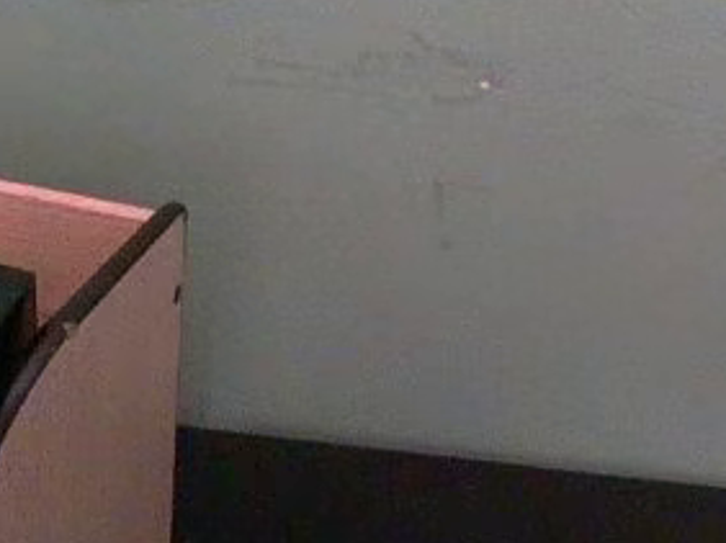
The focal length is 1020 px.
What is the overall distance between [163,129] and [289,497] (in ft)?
0.46

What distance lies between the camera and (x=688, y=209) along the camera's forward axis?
368mm

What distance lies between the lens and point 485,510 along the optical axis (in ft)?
1.27

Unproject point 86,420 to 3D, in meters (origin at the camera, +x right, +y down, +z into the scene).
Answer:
(-0.058, 0.032, 0.226)

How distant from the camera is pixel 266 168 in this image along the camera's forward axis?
373 millimetres

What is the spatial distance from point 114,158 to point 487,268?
14.0 centimetres

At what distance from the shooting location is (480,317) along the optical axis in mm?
395

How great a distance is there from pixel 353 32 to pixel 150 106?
0.07 meters

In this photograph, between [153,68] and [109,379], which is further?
[153,68]

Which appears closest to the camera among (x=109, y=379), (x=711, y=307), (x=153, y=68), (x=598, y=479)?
(x=109, y=379)

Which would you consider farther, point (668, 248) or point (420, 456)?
point (420, 456)

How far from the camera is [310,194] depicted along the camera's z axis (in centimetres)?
37.6

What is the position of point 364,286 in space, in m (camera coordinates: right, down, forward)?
(0.002, 0.006, 0.392)

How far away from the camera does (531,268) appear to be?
38.4 cm

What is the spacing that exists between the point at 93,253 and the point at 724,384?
258mm

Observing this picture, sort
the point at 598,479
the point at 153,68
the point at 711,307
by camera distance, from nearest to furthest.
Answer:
the point at 153,68
the point at 711,307
the point at 598,479

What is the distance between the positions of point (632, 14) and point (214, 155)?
0.15 metres

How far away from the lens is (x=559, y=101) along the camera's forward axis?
35.4 centimetres

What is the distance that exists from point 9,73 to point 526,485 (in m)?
0.24

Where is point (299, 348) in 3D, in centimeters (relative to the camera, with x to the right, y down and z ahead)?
(-2.4, 3.1, 40.7)

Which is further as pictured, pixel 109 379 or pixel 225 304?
pixel 225 304

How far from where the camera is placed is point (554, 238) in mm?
378

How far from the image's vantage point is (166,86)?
0.36 metres
